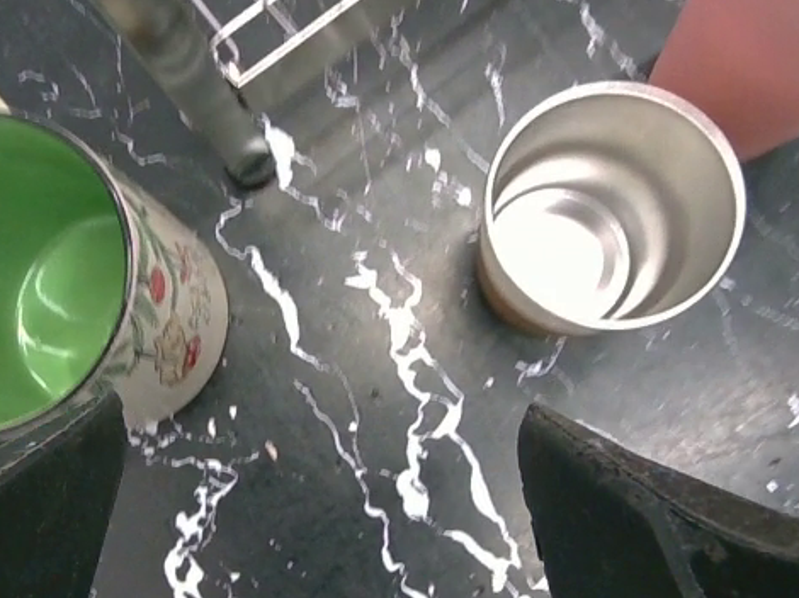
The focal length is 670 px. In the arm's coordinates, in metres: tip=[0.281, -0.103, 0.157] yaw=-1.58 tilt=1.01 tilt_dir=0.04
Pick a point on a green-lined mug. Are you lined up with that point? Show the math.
Green-lined mug: pixel (7, 282)
Where the gripper would land if lowered straight down: (352, 421)
Error right in the picture ≈ -0.146 m
Error up in the picture ≈ 0.059 m
Picture right, in the arm's axes = (cos(yaw), sin(yaw)) = (cos(-1.58), sin(-1.58)) = (-0.009, -1.000)
Picture up, in the arm's axes = (-sin(yaw), cos(yaw)) = (1.000, -0.009)
Move = error right × picture right + error up × picture up = -0.146 × (-0.009, -1.000) + 0.059 × (1.000, -0.009) = (0.060, 0.145) m
Goal = tip + move = (0.281, -0.103) + (0.060, 0.145) = (0.341, 0.042) m
Length of the move = √(0.060² + 0.145²) = 0.157 m
Lined up (within 0.02 m)? 0.157 ≥ 0.02, so no
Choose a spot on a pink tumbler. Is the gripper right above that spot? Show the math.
Pink tumbler: pixel (774, 45)
Where the gripper would land if lowered straight down: (352, 421)
Error right in the picture ≈ 0.129 m
Error up in the picture ≈ 0.107 m
Picture right, in the arm's axes = (cos(yaw), sin(yaw)) = (cos(-1.58), sin(-1.58)) = (-0.009, -1.000)
Picture up, in the arm's axes = (-sin(yaw), cos(yaw)) = (1.000, -0.009)
Move = error right × picture right + error up × picture up = 0.129 × (-0.009, -1.000) + 0.107 × (1.000, -0.009) = (0.106, -0.130) m
Goal = tip + move = (0.281, -0.103) + (0.106, -0.130) = (0.387, -0.233) m
Length of the move = √(0.106² + (-0.130)²) = 0.168 m
Lined up (within 0.02 m)? 0.168 ≥ 0.02, so no
